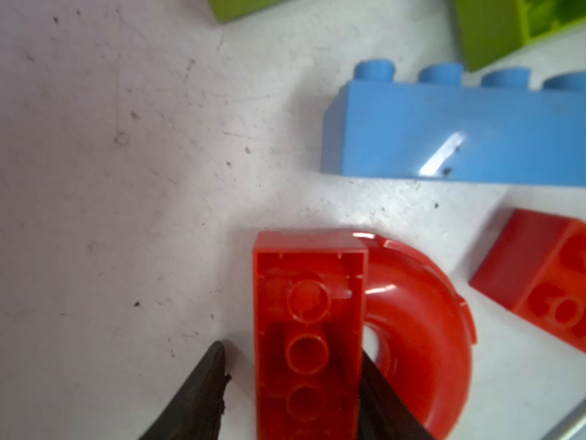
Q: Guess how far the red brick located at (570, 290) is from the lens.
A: ~7.5 centimeters
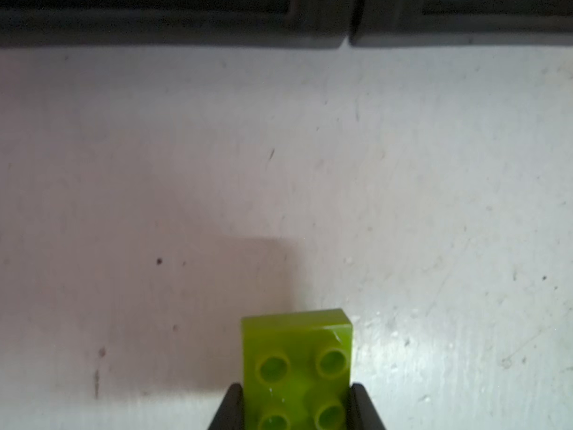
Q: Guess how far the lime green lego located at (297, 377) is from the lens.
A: ~8.5 centimeters
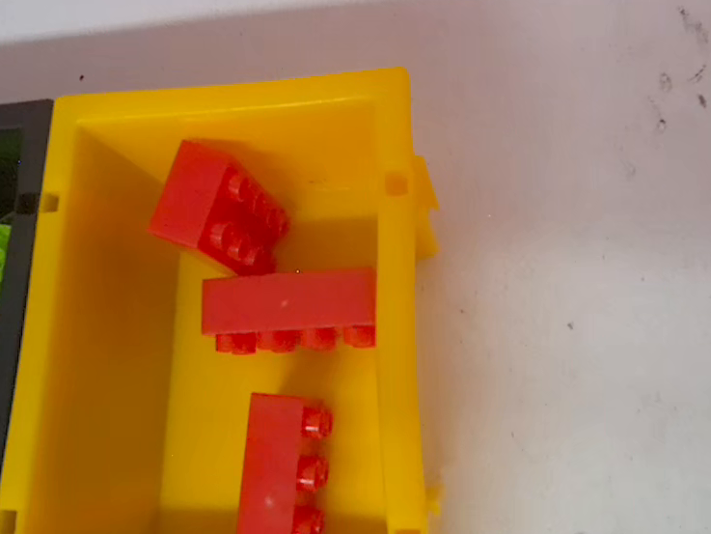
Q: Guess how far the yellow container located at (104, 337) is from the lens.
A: ~22.3 centimeters
